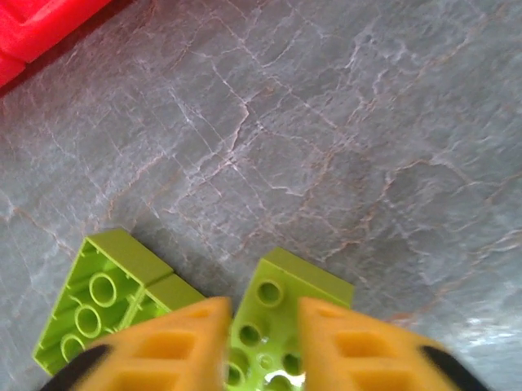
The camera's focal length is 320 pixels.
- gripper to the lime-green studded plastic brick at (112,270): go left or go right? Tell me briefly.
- That's left.
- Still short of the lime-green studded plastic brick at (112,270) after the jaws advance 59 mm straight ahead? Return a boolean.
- false
